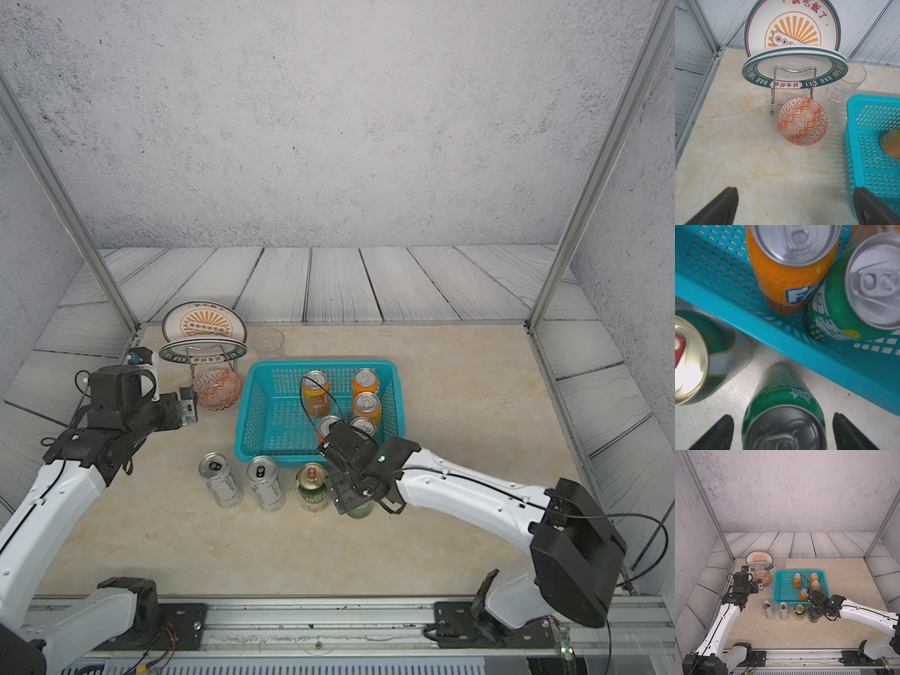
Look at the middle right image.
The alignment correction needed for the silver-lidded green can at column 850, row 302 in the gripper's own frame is 4 cm right and 7 cm up.
